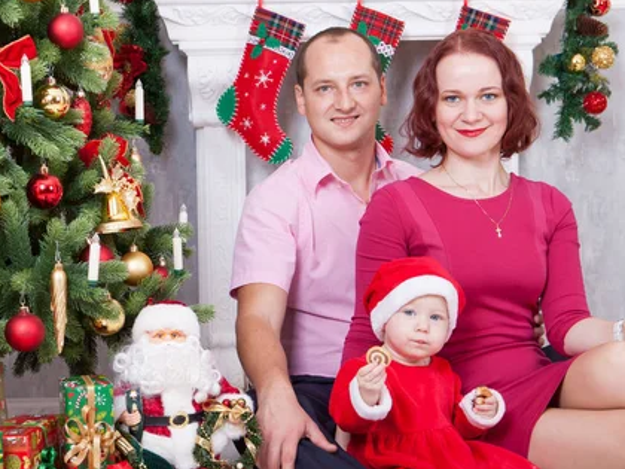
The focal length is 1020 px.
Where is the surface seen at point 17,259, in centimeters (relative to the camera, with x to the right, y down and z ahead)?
(-57, 5, 194)

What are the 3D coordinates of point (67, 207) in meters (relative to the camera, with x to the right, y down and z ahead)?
(-0.51, -0.06, 2.12)

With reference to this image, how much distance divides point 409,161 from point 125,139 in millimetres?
1185

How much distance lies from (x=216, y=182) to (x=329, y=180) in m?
0.65

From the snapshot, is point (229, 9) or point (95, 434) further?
point (229, 9)

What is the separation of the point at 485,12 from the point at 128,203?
1298 millimetres

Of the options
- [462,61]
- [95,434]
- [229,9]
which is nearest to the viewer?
[95,434]

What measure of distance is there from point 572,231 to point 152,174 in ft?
4.80

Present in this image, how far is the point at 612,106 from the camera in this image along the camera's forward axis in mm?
3236

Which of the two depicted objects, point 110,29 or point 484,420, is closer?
point 484,420

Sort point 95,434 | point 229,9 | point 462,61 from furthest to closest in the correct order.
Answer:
1. point 229,9
2. point 462,61
3. point 95,434

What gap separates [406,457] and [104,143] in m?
0.89

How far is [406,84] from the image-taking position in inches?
126

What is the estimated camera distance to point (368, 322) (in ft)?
6.47

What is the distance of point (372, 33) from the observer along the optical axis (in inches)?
114

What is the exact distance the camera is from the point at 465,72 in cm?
206

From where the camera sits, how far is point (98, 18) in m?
2.11

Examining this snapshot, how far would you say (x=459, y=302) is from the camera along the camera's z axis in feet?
6.15

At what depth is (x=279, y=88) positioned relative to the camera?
2893 mm

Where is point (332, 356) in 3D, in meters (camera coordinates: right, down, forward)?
(0.04, 0.27, 2.28)

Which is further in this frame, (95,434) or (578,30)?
(578,30)

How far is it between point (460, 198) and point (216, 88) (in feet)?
3.56

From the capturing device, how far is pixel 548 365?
1996 millimetres
